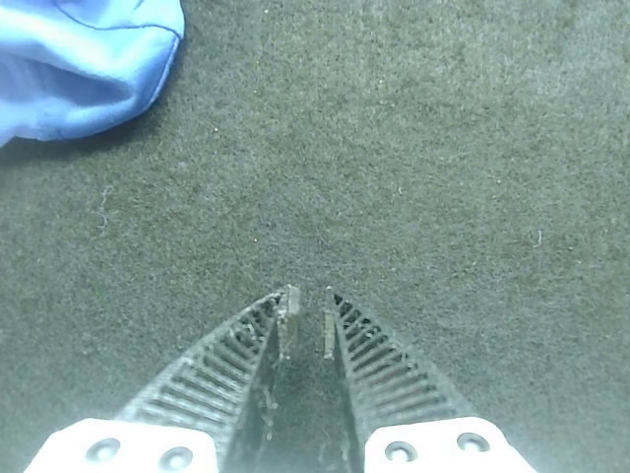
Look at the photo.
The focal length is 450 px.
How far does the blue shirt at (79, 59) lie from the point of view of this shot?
Roughly 14cm.
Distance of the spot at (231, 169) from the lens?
Looks like 15cm.
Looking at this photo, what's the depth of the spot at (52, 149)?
Depth: 16cm.
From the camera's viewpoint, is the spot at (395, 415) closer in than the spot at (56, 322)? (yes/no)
yes
